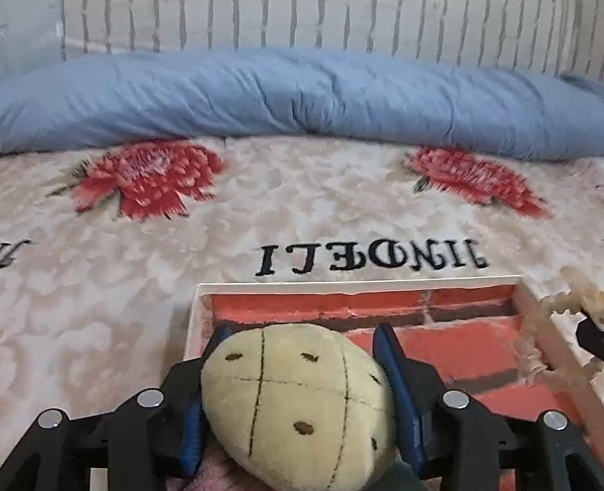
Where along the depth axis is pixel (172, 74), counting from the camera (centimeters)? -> ~59.9 cm.
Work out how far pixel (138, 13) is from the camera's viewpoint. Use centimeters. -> ~78.5 cm.
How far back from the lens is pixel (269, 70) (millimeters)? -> ~622 mm.
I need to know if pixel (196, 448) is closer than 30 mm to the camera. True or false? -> False.
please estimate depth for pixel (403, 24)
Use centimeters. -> ~90.2 cm.
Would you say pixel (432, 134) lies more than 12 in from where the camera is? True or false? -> True.
